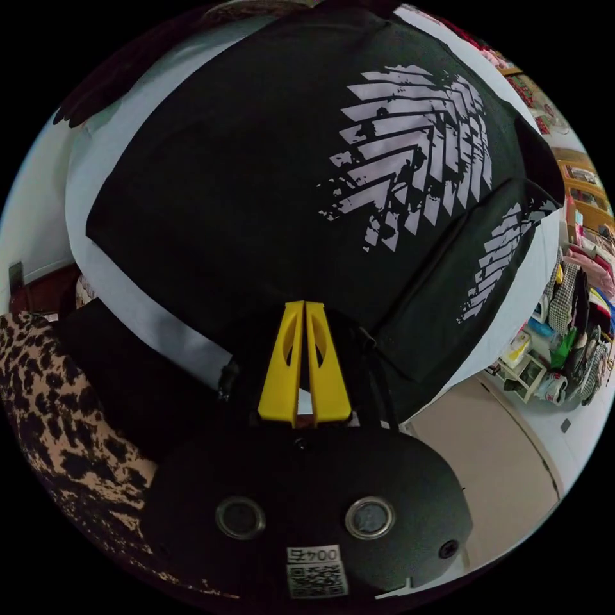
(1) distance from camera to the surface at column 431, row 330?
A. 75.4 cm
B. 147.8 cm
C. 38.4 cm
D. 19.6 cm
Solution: D.
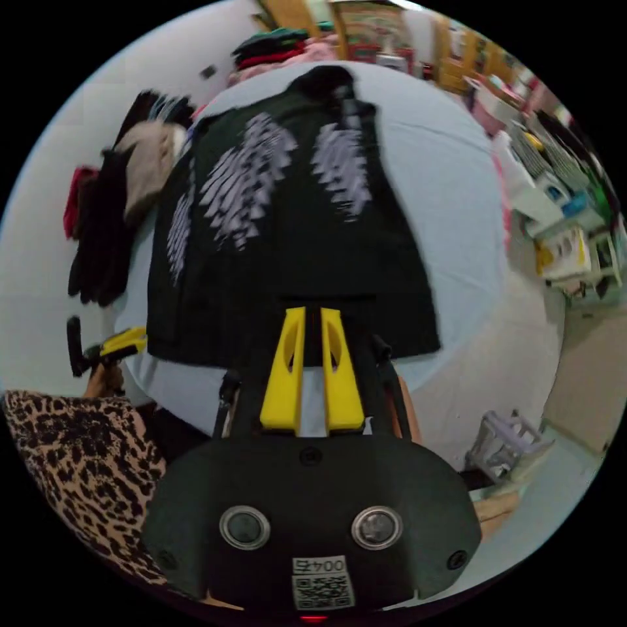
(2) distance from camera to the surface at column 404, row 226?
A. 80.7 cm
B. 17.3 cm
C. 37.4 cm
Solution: B.
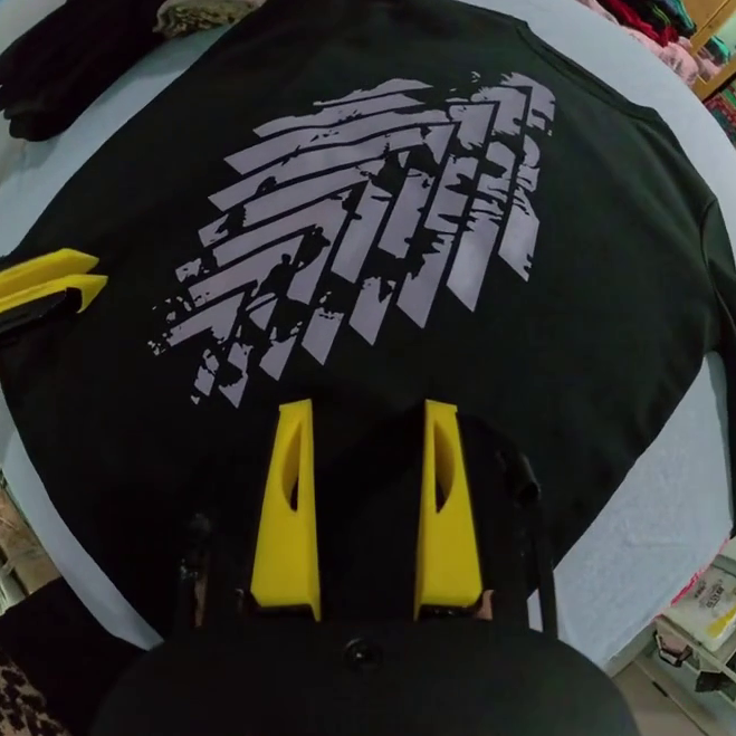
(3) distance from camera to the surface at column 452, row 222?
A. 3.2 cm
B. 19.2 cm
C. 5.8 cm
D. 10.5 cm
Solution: B.
